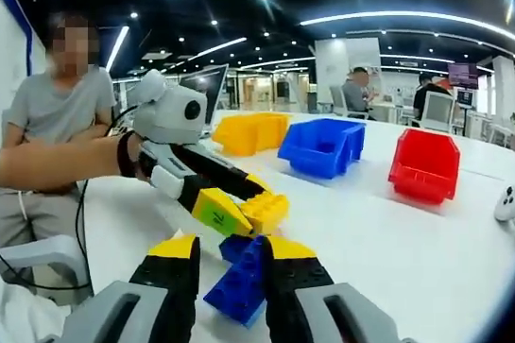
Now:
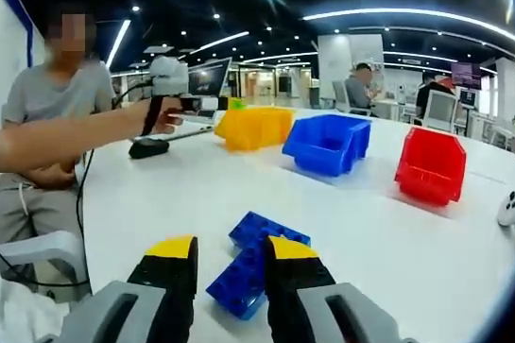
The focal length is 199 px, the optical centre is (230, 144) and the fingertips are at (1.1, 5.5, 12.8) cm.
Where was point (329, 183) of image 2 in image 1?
[324, 185]
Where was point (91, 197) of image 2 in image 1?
[92, 203]
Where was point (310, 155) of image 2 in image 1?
[304, 158]
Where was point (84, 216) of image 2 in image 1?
[86, 221]
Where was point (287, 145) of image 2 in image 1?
[282, 150]
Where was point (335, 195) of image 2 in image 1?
[330, 196]
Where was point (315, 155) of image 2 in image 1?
[309, 158]
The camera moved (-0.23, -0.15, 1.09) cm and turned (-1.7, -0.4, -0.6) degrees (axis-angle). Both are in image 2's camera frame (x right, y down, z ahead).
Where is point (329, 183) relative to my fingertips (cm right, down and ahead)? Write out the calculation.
Match in image 1: (324, 185)
Lens distortion: too large to triangulate
Estimated depth: about 26.8 cm
Right of the camera: about 14.8 cm
Down from the camera: about 5.9 cm
From the fingertips = (right, down, depth) - fingertips = (14.8, 5.9, 26.8) - (1.1, 5.5, 12.8) = (13.7, 0.4, 14.0) cm
Is that point where the fingertips would close? no
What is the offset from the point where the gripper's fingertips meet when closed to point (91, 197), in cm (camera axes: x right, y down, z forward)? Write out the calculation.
Match in image 1: (92, 203)
Lens distortion: too large to triangulate
Estimated depth: about 25.0 cm
Right of the camera: about -22.0 cm
Down from the camera: about 8.5 cm
From the fingertips = (right, down, depth) - fingertips = (-22.0, 8.5, 25.0) - (1.1, 5.5, 12.8) = (-23.1, 3.0, 12.2) cm
Is that point where the fingertips would close? no
